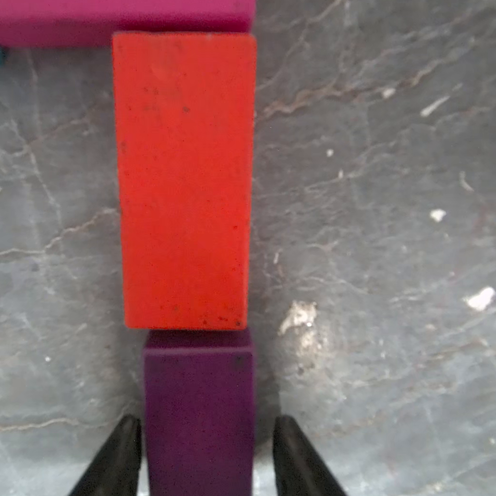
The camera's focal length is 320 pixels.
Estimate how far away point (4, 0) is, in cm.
6.4
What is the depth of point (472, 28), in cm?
7.8
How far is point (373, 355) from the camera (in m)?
0.095
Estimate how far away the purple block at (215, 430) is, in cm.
7.9
